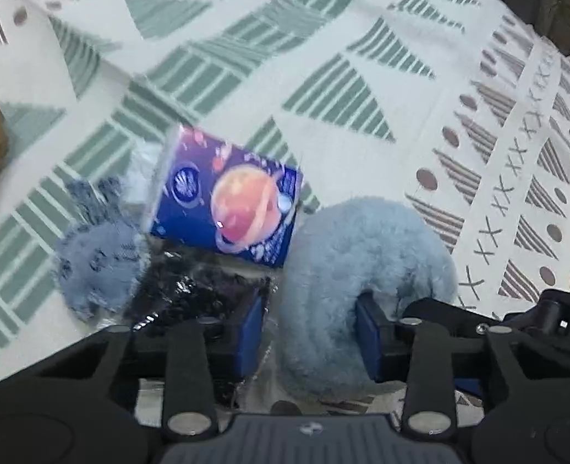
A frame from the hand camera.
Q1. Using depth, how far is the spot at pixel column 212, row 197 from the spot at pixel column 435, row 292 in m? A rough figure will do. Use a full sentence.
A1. distance from the spot at pixel column 212, row 197 to the spot at pixel column 435, row 292 is roughly 0.10 meters

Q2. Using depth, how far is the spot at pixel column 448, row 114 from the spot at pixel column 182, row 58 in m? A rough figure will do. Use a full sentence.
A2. distance from the spot at pixel column 448, row 114 to the spot at pixel column 182, row 58 is roughly 0.20 meters

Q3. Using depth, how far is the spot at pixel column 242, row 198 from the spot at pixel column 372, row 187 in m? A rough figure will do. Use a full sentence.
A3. distance from the spot at pixel column 242, row 198 to the spot at pixel column 372, row 187 is roughly 0.09 meters

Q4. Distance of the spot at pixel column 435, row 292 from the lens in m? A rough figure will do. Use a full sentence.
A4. From the viewpoint of this photo, the spot at pixel column 435, row 292 is 0.15 meters away.

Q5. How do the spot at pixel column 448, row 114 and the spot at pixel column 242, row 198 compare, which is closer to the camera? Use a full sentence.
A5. Of the spot at pixel column 448, row 114 and the spot at pixel column 242, row 198, the lower depth value goes to the spot at pixel column 242, row 198.

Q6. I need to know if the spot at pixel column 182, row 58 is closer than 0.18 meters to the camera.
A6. No.

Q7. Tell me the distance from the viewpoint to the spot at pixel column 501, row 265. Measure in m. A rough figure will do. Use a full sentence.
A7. Measured from the camera, the spot at pixel column 501, row 265 is 0.25 meters away.

